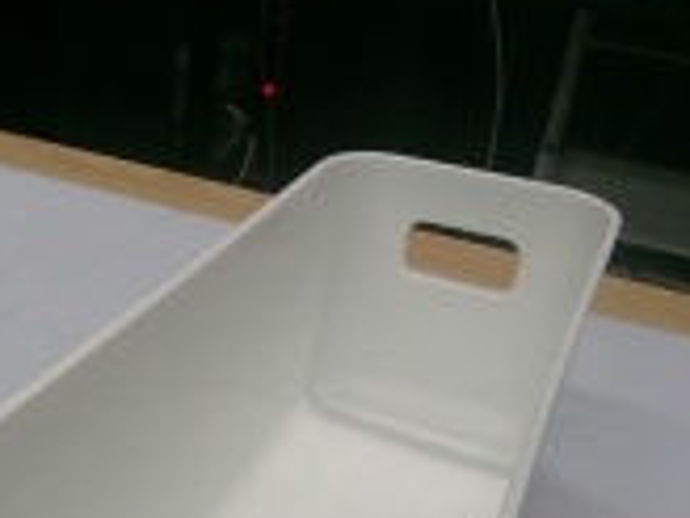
What is the Euclidean distance between the surface at (292, 141) and the surface at (406, 216)?
[A] 3.06 meters
[B] 1.90 meters
[C] 4.91 meters
[D] 7.87 meters
=> B
How far away from the viewer does the surface at (578, 132) sit?
[A] 2.97 meters
[B] 4.91 meters
[C] 1.09 meters
[D] 1.80 meters
=> D
Guess how far the surface at (145, 2) is from the lens.
[A] 3.24 meters
[B] 1.67 meters
[C] 6.30 meters
[D] 0.86 meters
=> B
Which is farther out, the surface at (292, 141) or the surface at (406, 216)?
[A] the surface at (292, 141)
[B] the surface at (406, 216)
=> A
In terms of depth, which comes first from the camera: the surface at (132, 296) or the surface at (2, 347)?
[A] the surface at (2, 347)
[B] the surface at (132, 296)
=> A
